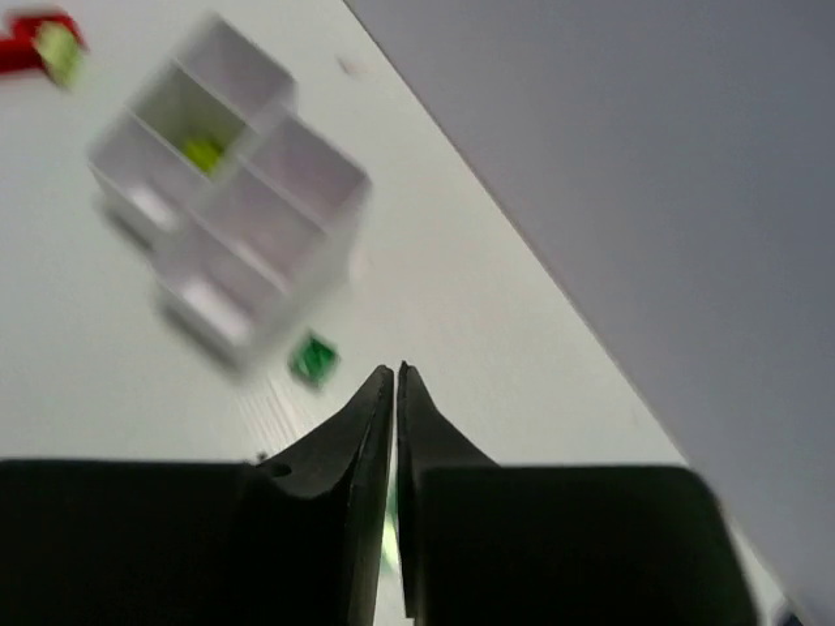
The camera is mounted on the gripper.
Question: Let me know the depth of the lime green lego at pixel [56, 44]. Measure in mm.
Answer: Approximately 501mm.

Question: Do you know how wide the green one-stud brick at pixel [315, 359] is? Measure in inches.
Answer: Looks like 1.4in.

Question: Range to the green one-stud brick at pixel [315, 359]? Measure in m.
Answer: 0.434m.

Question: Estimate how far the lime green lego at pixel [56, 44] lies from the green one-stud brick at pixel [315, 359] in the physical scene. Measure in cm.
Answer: 41.4cm

